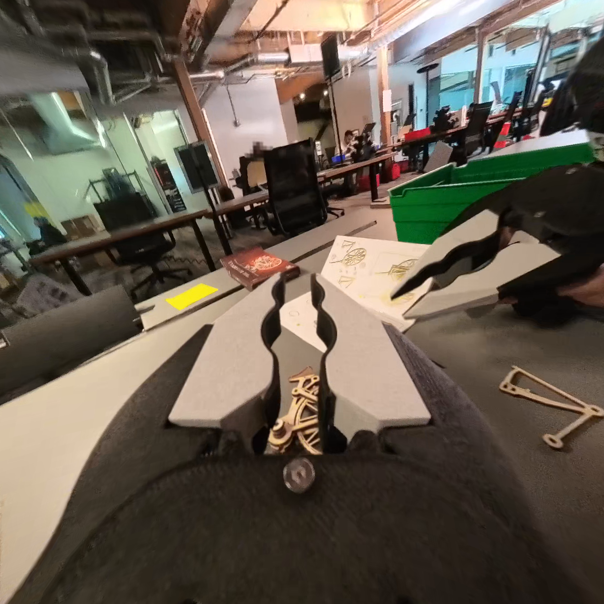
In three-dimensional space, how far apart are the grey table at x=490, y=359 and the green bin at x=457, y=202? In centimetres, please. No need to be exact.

23 centimetres

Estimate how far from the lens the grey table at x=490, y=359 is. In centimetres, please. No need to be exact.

21 centimetres

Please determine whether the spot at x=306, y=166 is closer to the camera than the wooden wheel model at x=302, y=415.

no

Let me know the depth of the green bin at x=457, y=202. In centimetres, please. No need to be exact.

34 centimetres

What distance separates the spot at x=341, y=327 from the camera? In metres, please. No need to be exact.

0.09 metres

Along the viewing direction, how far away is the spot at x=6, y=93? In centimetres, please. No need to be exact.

308 centimetres

